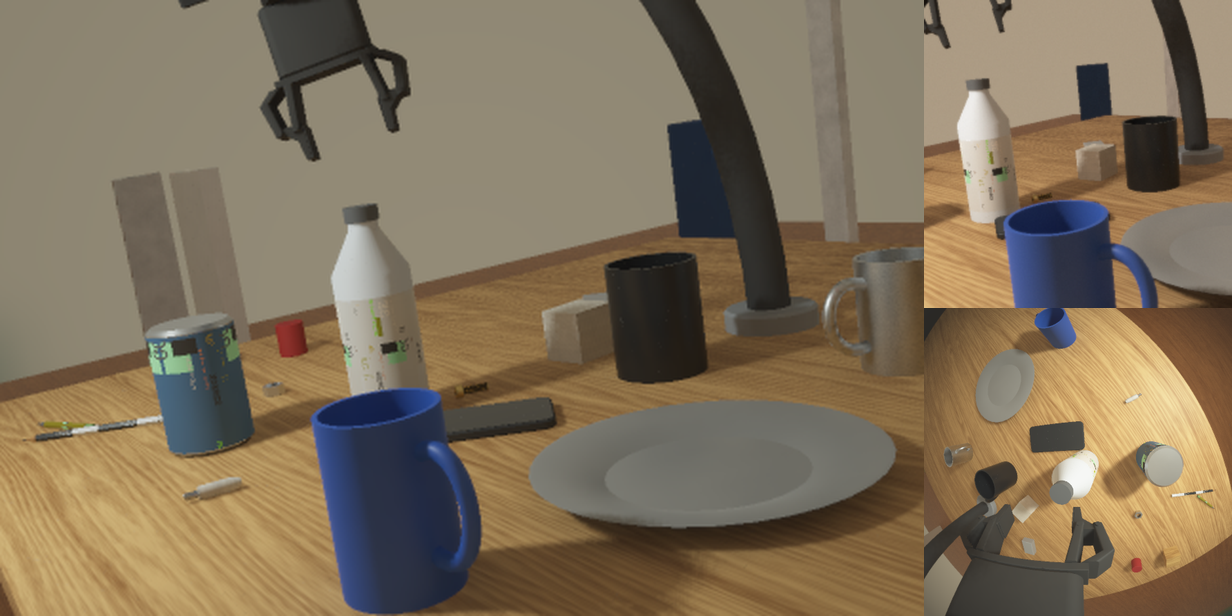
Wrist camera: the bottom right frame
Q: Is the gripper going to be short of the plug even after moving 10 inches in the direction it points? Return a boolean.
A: False
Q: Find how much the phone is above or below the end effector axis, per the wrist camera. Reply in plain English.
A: I'd say 1.4 inches up.
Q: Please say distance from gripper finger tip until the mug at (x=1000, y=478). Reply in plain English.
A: Something like 10.1 inches.
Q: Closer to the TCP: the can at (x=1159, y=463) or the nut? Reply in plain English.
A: The can is nearer.
